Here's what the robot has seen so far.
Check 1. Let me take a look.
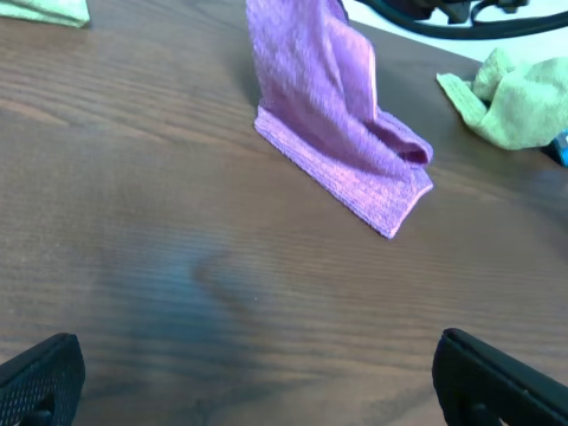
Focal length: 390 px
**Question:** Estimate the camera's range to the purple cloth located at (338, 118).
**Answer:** 31.6 cm

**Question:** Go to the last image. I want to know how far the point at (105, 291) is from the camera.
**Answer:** 21.4 cm

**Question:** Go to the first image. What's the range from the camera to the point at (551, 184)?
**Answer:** 51.7 cm

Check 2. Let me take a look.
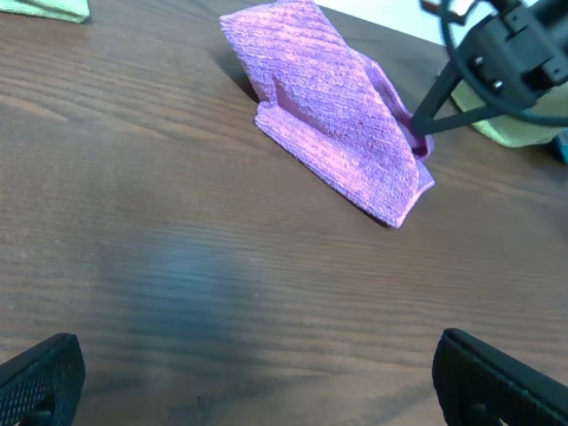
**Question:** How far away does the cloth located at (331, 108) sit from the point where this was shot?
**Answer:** 32.0 cm

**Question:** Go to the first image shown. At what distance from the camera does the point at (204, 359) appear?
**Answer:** 21.4 cm

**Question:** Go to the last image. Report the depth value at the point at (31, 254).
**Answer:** 20.7 cm

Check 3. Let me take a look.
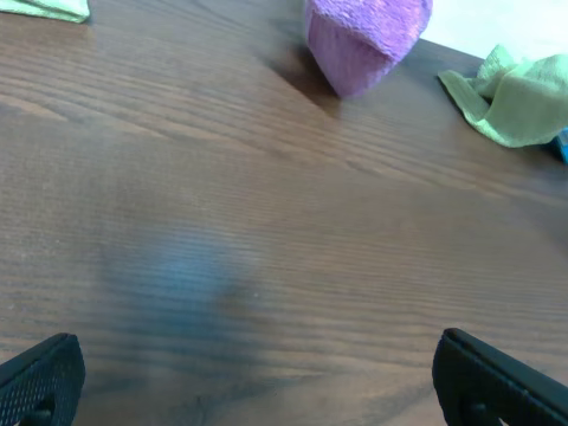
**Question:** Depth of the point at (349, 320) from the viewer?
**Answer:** 26.7 cm

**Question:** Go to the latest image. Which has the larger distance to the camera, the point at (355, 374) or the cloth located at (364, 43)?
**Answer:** The cloth located at (364, 43)

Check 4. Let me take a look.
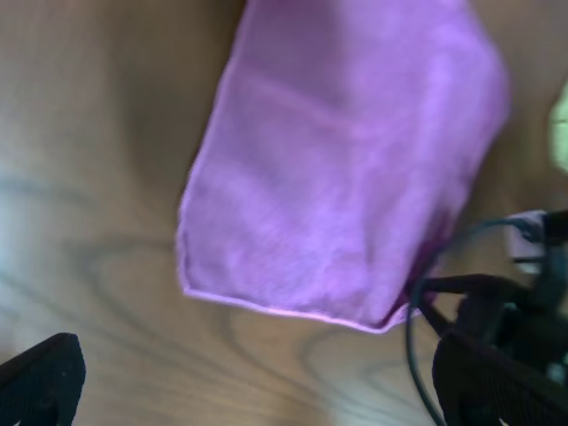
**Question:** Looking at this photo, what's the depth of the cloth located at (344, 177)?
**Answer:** 33.3 cm

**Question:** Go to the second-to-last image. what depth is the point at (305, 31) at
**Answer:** 51.0 cm

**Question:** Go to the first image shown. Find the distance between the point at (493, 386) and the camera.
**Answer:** 7.6 cm

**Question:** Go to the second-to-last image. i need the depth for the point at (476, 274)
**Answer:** 34.8 cm

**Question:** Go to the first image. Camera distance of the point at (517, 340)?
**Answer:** 32.1 cm

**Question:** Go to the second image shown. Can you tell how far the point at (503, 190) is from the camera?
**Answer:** 45.5 cm

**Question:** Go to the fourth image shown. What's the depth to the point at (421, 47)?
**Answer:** 34.7 cm

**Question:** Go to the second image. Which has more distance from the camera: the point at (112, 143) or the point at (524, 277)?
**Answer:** The point at (524, 277)

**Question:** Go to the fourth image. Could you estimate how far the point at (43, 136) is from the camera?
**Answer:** 21.4 cm

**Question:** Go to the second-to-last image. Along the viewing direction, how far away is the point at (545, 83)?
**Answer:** 50.5 cm

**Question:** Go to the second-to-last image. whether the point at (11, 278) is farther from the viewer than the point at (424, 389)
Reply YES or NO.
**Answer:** NO

